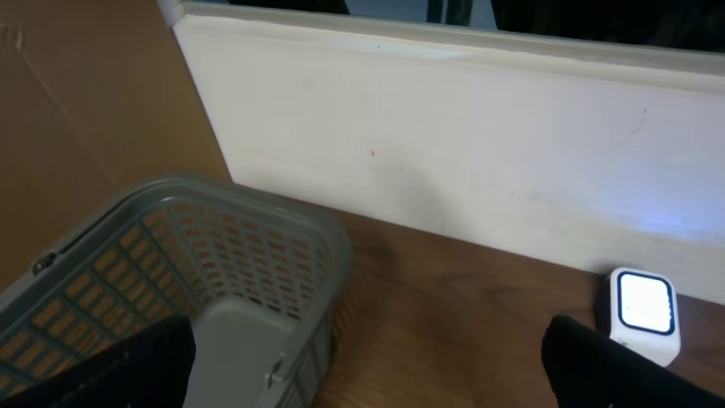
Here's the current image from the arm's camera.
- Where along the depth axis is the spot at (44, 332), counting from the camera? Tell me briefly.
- About 37.9 centimetres.
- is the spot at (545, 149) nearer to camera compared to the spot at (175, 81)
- Yes
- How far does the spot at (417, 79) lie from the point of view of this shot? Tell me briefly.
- 53.0 centimetres, roughly.
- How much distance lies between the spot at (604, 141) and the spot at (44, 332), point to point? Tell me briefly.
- ~70.4 centimetres
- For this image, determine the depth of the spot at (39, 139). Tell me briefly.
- Somewhere near 46.0 centimetres.
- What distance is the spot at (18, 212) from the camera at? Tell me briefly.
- Depth: 45.8 centimetres.
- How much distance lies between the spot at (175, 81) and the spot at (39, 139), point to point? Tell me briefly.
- Just about 23.1 centimetres.
